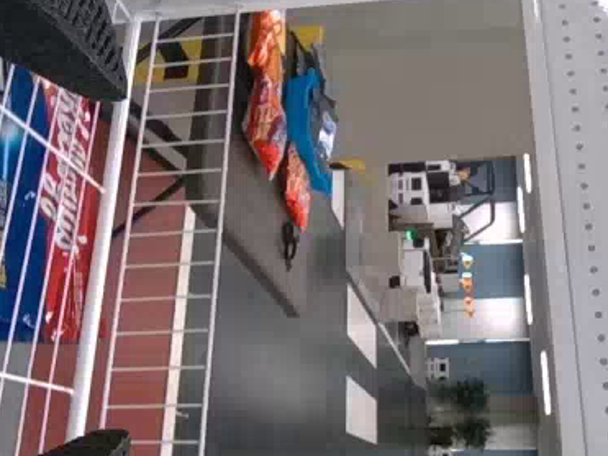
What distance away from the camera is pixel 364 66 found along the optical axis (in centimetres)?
217.7

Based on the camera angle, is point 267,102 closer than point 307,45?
Yes

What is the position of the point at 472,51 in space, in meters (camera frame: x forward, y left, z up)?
(2.056, -0.543, 0.569)

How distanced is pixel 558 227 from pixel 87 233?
0.360m

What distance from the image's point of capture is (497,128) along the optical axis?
93.43 inches

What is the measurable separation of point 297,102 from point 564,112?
1.282 meters

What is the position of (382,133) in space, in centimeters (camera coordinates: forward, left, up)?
(246.8, -30.3, 35.9)

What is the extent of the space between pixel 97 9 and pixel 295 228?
1642 millimetres

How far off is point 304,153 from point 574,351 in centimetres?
140.3

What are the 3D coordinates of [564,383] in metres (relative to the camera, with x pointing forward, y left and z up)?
(0.404, -0.171, -0.102)

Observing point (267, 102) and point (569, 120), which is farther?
point (267, 102)

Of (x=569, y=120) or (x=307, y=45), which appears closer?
(x=569, y=120)

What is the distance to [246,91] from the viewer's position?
140.2 cm

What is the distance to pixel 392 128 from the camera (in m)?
2.432

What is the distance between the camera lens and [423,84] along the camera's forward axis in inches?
87.15

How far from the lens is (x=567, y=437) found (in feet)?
1.285

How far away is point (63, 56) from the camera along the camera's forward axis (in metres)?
0.143

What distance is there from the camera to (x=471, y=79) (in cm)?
216.2

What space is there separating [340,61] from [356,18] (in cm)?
18.0

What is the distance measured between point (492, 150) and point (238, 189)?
1.426 metres

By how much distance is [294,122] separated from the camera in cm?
171.8

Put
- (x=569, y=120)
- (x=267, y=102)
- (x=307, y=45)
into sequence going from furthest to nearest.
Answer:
(x=307, y=45) > (x=267, y=102) > (x=569, y=120)

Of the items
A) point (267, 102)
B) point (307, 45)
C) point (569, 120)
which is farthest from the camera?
point (307, 45)
